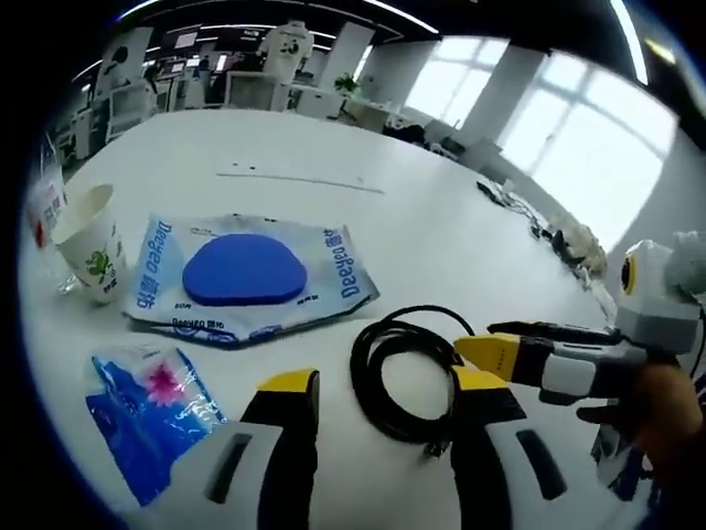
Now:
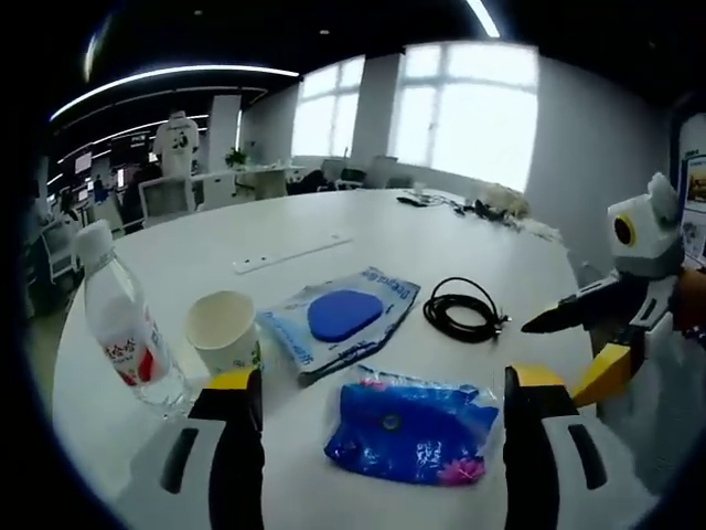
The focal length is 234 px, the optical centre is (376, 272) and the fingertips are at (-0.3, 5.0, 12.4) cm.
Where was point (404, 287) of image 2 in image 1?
[356, 280]
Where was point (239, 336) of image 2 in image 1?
[69, 237]
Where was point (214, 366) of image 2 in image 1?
[70, 261]
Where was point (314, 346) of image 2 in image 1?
[170, 291]
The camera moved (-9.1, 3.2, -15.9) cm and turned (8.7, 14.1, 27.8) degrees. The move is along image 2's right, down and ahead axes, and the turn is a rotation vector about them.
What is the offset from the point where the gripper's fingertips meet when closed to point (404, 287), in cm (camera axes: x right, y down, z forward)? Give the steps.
Match in image 1: (356, 280)
Lens distortion: small
Without the rotation = (356, 280) rotated by (-8.7, -14.1, -27.8) degrees = (312, 340)
Disparity in x = 312 - 404 = -92 px
Pixels from centre = 312 - 376 = -64 px
Depth = (focal length * move right - pixels from centre * move ahead) / disparity = (234 * (-9.1) - (-64) * (-15.9)) / (-92) = (-2129.4 - 1017.6) / (-92) = -3147 / (-92) = 34.2 cm
Right of the camera = (x - centre x) * depth / focal length = (404 - 376) * 34.2 / 234 = 4.1 cm
Down from the camera = (y - centre y) * depth / focal length = (287 - 272) * 34.2 / 234 = 2.2 cm
From the fingertips = (right, down, depth) - fingertips = (4.1, 2.2, 34.2) - (-0.3, 5.0, 12.4) = (4.4, -2.8, 21.8) cm
Would closing now pinch that exact spot? no
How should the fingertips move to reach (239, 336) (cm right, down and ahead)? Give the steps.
Match in image 1: (69, 237)
Lens distortion: too large to triangulate
Depth by eye ~ 14.3 cm
Right of the camera ~ -9.9 cm
Down from the camera ~ 4.6 cm
From the fingertips = (right, down, depth) - fingertips = (-9.9, 4.6, 14.3) - (-0.3, 5.0, 12.4) = (-9.6, -0.4, 1.9) cm
Would closing now pinch that exact spot? no
